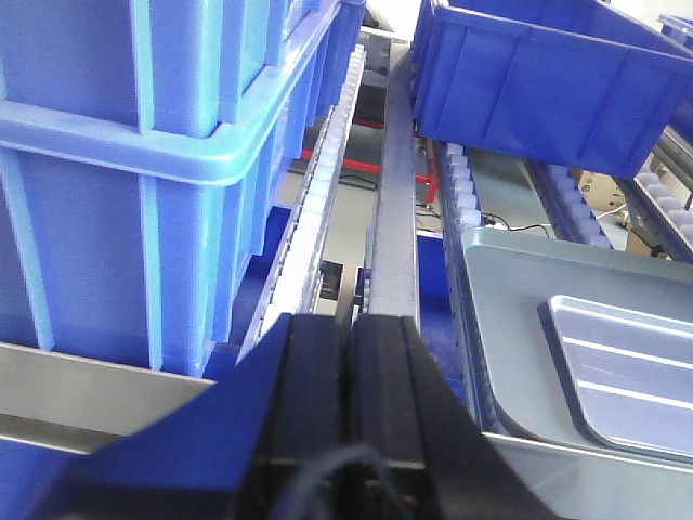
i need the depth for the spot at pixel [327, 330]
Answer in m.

0.106

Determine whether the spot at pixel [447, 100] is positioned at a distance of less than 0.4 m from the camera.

No

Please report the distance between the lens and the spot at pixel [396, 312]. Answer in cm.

42.3

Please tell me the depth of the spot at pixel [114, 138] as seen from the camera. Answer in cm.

23.9

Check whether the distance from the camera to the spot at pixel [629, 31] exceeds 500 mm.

Yes

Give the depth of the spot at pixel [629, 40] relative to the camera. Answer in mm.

831

